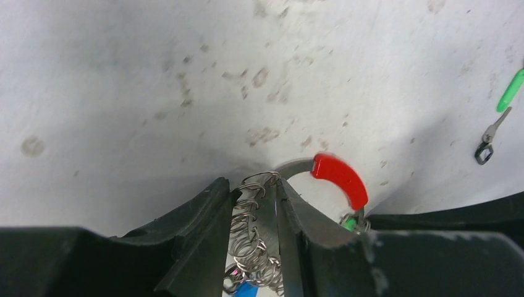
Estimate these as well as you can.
Operator: Quick one: is the loose green key seen at (510, 90) leftward of the tool tip? (yes/no)
Robot: no
Operator: In the direction the gripper is pointing, how far off is the loose green key seen at (510, 90) in cm?
Robot: ~16.0 cm
